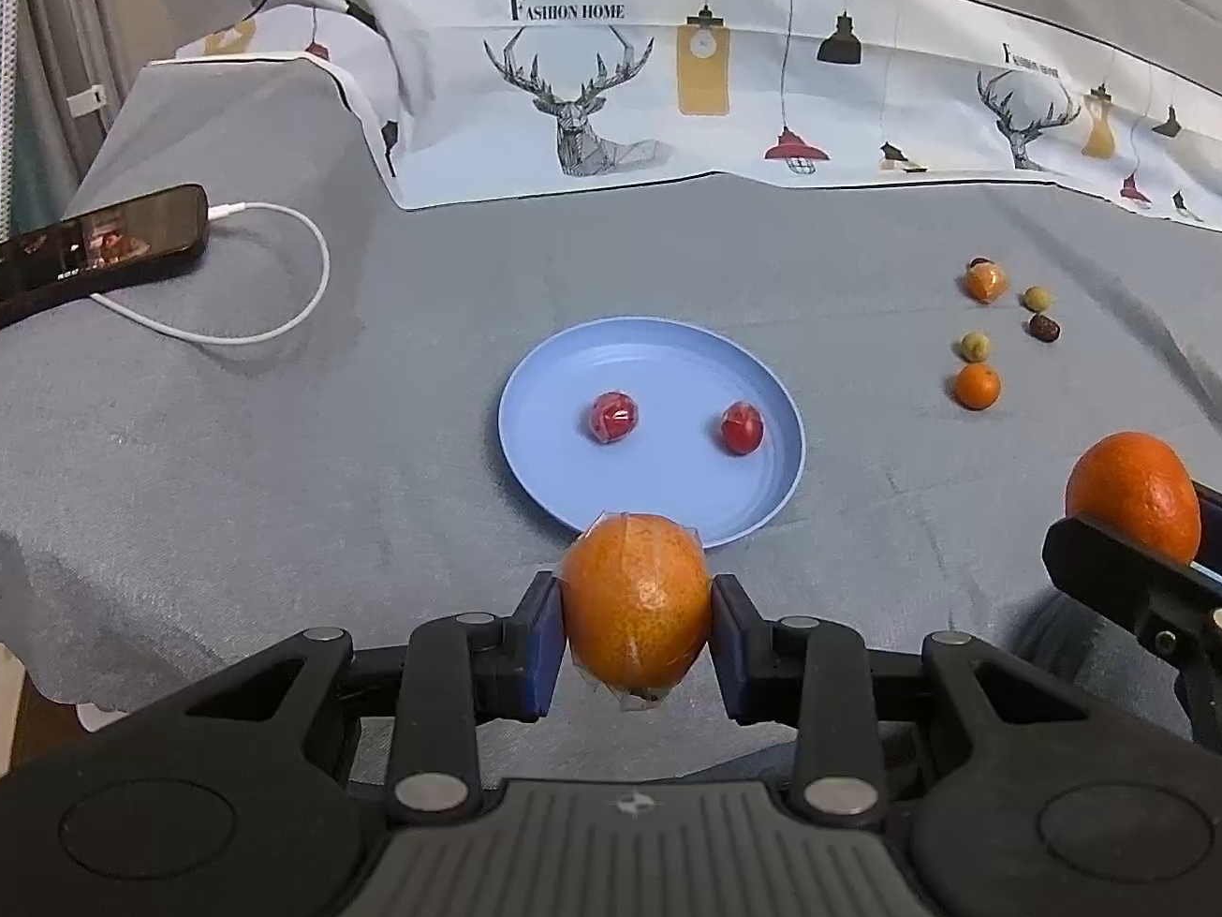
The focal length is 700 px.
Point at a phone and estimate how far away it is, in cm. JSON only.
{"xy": [85, 256], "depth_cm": 27.5}
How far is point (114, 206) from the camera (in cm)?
30.6
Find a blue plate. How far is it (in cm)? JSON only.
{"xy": [549, 451], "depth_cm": 43.8}
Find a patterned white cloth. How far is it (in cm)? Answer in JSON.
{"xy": [755, 106], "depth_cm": 75.2}
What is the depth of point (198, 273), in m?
0.311
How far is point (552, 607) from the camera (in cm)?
12.6
